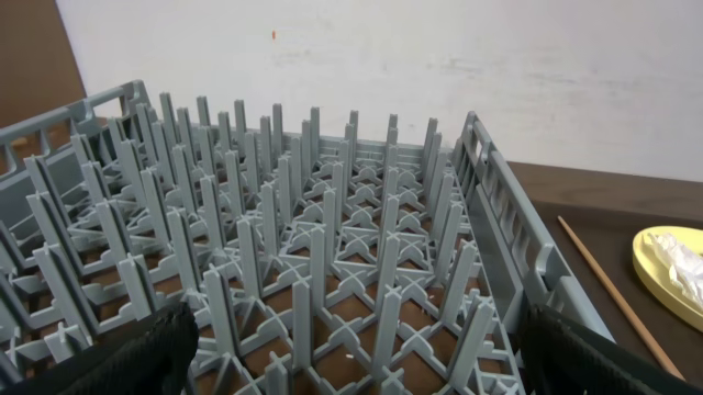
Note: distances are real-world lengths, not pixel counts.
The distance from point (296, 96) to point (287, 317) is 40.9 cm.
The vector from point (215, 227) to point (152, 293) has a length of 10.3 cm.
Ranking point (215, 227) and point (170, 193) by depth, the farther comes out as point (170, 193).
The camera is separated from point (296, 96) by 58.7 cm.
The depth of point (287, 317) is 27.3 cm.
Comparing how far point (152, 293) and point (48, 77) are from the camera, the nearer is point (152, 293).
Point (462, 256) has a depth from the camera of 24.8 cm.
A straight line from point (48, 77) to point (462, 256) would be 68.2 cm long.
